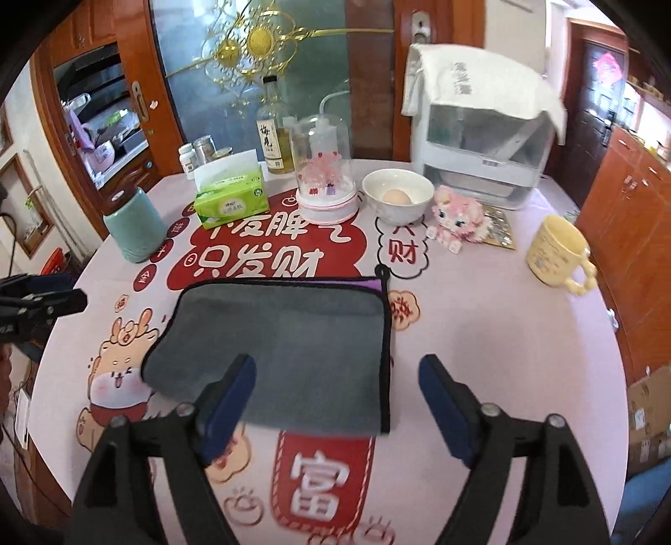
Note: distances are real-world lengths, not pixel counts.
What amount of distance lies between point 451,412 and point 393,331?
215 mm

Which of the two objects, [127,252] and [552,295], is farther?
[127,252]

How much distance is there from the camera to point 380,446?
216mm

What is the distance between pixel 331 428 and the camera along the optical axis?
217 millimetres

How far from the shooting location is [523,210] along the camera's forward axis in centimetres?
42.3

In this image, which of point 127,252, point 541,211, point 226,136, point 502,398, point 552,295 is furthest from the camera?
point 226,136

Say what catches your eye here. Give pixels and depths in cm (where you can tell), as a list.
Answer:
- yellow mug [558, 252]
- brown lid [121, 198]
- green tissue pack [231, 201]: 40.6 cm
- egg [396, 195]: 37.8 cm
- desk [482, 319]: 29.0 cm
- grey towel [289, 348]: 27.6 cm

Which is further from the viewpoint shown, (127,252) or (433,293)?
(127,252)

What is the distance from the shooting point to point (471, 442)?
63mm

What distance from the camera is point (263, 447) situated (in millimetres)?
220

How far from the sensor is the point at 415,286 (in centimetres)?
32.9

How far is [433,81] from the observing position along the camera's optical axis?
10.25 inches

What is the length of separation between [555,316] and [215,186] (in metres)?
0.604

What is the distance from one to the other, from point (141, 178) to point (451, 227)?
5.685 ft

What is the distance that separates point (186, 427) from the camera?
64mm

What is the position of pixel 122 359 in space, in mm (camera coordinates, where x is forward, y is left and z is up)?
(280, 330, -110)

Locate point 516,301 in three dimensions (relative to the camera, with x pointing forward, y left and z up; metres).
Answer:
(0.301, -0.255, -0.019)

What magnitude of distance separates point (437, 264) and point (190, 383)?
36.1 centimetres
